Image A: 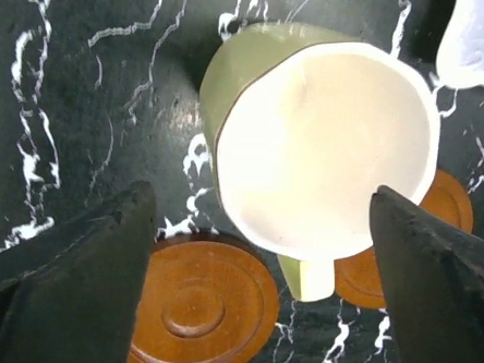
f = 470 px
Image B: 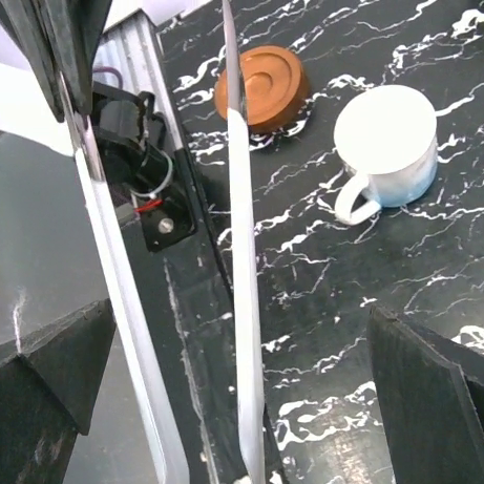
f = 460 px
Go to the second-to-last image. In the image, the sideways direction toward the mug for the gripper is right.
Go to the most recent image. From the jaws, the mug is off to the right as seen in the photo.
